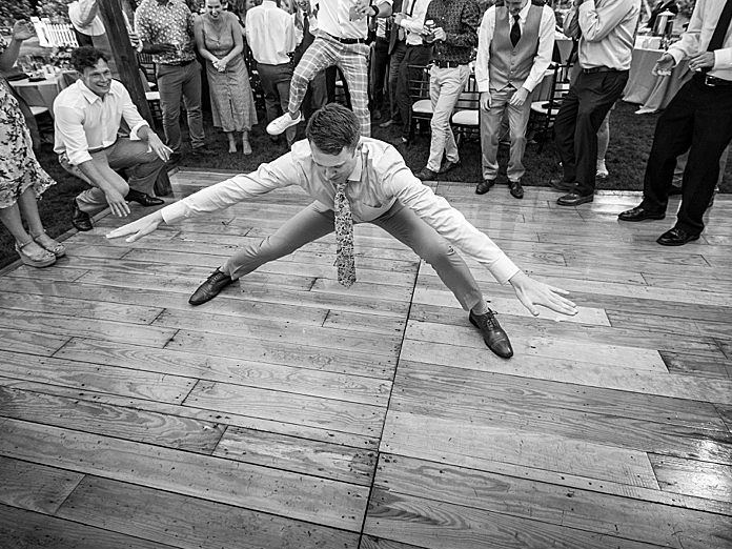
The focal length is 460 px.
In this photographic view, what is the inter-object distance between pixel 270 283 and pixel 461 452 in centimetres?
130

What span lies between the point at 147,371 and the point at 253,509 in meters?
0.78

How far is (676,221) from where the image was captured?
2788mm

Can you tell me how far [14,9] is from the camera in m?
3.01

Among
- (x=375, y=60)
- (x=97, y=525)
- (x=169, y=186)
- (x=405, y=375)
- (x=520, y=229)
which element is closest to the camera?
(x=97, y=525)

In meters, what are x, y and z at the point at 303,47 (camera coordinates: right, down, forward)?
(-0.72, -2.63, 5.14)

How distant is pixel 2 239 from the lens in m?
2.98

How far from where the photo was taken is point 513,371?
1810 millimetres

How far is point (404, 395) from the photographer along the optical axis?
173cm

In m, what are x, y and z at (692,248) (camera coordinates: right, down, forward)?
(1.88, -0.15, 2.56)

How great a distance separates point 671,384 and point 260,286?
72.7 inches

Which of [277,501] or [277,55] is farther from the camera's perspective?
[277,55]

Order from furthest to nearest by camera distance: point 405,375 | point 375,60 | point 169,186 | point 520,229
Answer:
point 375,60, point 169,186, point 520,229, point 405,375

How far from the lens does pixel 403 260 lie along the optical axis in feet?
8.44

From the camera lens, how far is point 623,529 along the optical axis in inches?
51.1

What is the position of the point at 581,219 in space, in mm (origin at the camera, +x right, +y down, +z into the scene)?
(1418, -368, 2946)

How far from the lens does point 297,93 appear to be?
325 centimetres

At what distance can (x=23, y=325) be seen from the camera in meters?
2.18

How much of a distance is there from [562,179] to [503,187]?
449 millimetres

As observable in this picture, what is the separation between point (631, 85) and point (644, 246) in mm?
3815

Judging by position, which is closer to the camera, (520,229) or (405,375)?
(405,375)

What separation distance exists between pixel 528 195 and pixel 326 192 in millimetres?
2019

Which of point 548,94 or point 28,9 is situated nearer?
point 28,9
